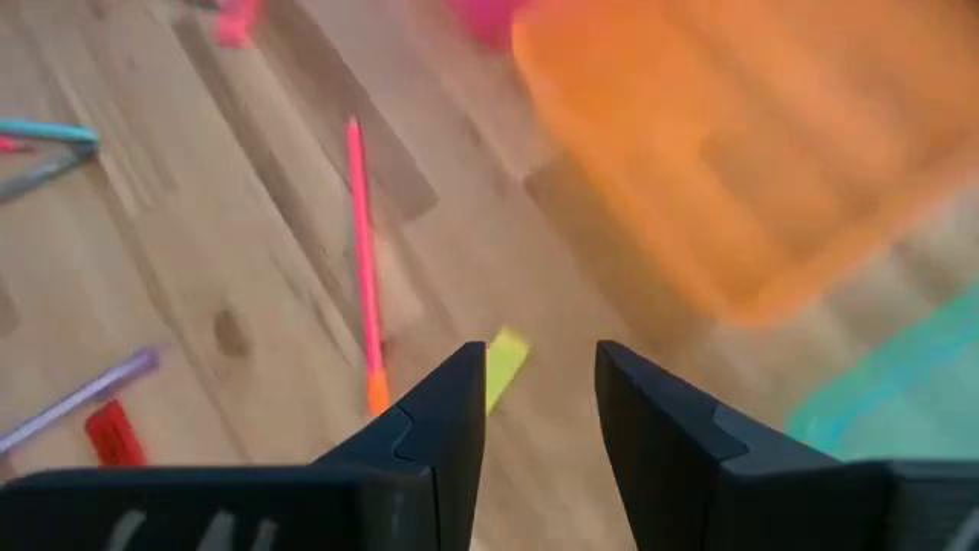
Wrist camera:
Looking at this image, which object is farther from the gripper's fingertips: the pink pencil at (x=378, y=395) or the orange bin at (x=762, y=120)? orange bin
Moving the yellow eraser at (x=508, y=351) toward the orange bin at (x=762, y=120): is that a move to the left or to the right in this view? right
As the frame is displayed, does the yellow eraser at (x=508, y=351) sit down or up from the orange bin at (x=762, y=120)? down
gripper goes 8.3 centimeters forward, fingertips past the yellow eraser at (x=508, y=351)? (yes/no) No.
